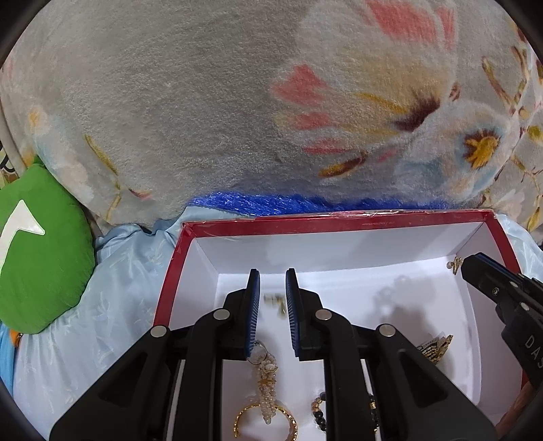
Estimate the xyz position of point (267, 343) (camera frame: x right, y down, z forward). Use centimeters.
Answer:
(-0.4, 11.7, 17.5)

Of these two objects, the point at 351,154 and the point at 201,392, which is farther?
the point at 351,154

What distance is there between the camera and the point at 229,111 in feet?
0.552

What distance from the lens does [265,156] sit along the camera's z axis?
21.1 cm

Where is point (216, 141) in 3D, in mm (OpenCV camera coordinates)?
(-56, -80, 197)

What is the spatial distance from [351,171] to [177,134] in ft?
0.624

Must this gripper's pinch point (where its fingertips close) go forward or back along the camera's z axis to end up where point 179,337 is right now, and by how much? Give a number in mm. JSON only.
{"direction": "back", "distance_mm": 63}

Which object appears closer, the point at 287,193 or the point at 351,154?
the point at 351,154

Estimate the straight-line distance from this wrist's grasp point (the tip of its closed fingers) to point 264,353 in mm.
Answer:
97

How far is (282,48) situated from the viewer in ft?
0.384

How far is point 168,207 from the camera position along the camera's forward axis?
0.865 feet

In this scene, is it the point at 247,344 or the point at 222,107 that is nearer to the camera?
the point at 247,344

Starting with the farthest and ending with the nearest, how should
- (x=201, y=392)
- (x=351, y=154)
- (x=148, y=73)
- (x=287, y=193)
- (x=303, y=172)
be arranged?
1. (x=287, y=193)
2. (x=303, y=172)
3. (x=351, y=154)
4. (x=148, y=73)
5. (x=201, y=392)

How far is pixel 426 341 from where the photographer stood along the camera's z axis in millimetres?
143

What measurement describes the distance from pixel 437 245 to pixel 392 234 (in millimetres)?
82

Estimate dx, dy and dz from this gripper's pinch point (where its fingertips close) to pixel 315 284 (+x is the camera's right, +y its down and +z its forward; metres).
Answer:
(0.046, 0.033, 0.080)

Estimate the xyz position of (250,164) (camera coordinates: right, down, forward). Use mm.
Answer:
(-23, -61, 221)

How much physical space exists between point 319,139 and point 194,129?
123 millimetres

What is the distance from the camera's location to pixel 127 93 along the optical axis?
137 mm

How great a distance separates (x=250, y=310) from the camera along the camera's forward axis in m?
0.082

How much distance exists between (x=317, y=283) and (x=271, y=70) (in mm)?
205

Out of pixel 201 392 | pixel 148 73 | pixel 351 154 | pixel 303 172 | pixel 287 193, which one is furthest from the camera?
pixel 287 193

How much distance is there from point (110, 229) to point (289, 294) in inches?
14.59

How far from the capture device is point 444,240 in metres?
0.175

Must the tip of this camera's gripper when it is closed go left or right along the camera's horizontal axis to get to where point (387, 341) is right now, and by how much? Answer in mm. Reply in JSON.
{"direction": "right", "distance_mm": 41}

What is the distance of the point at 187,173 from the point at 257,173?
8.4 cm

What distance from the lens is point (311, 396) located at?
13.5 centimetres
